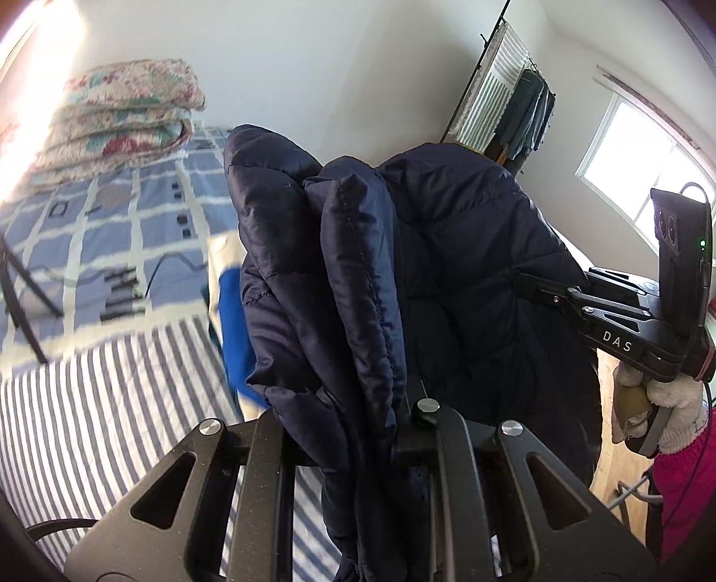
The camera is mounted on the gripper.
[request] Work out how far the surface at (534, 168) is from the camera's viewpoint. Measure in m. Digits only.
[reply] 2.429
[request] Which is at less depth: the surface at (284, 295) or the surface at (223, 96)?
[reply] surface at (284, 295)
[request] From where this photo was taken, how far away is the surface at (368, 271) in m? Digits only.
[reply] 0.082
[request] Tell me the distance from the camera to the surface at (299, 139). Measure in m. Digits only.
[reply] 1.390
[request] What depth does the camera see the surface at (519, 433) at in m? Digits only.
[reply] 0.060
[request] Camera-to-surface at (372, 72) range in m? Digits only.
[reply] 1.297
